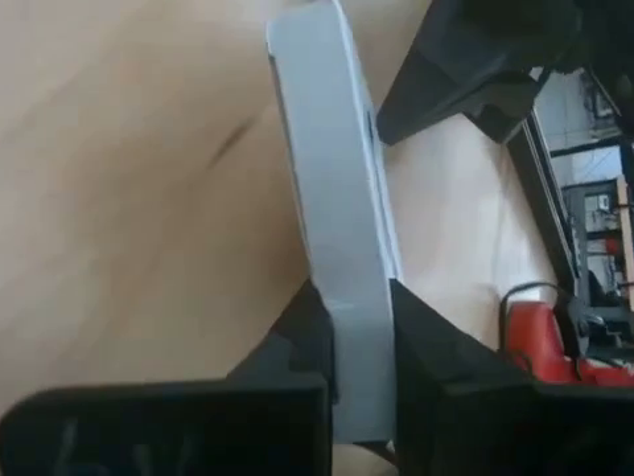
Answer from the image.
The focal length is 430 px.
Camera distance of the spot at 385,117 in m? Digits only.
0.173
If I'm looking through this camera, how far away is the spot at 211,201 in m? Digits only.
0.118
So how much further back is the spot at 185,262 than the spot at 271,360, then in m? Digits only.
0.045
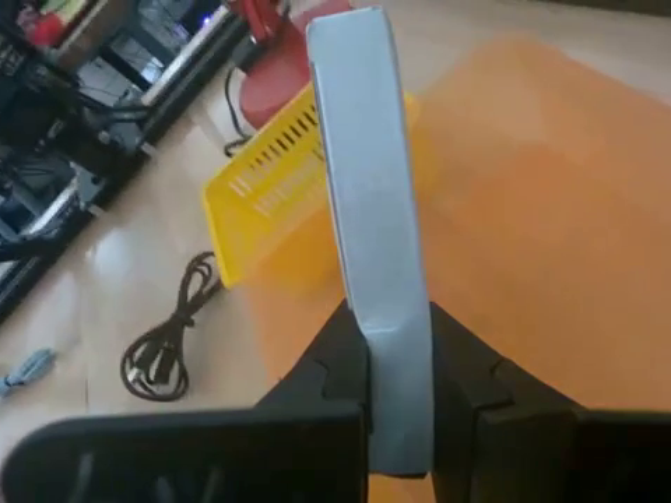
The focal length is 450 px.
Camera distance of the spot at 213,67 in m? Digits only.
0.610
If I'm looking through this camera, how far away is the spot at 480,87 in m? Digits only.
0.300
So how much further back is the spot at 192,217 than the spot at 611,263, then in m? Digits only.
0.261
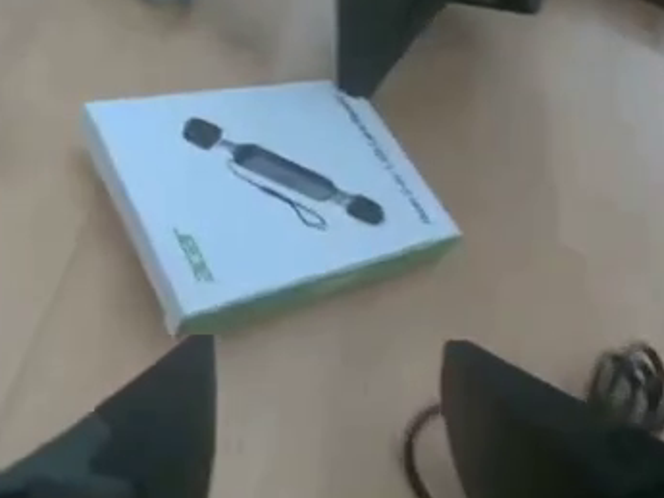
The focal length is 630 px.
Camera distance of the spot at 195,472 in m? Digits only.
0.086
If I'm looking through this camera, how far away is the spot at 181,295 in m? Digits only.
0.179
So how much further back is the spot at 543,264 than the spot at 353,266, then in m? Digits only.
0.063
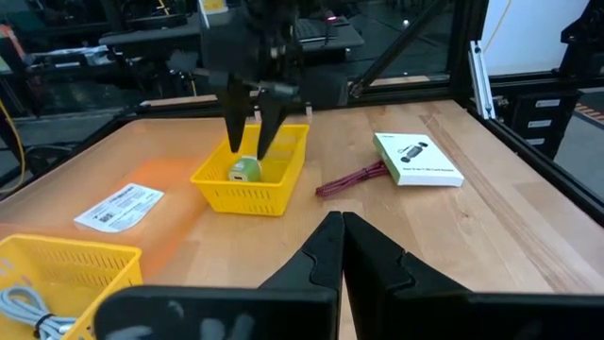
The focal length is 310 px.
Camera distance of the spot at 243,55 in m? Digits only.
0.258
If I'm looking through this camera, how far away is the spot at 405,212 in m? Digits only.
0.348
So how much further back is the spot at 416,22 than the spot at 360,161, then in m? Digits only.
0.091
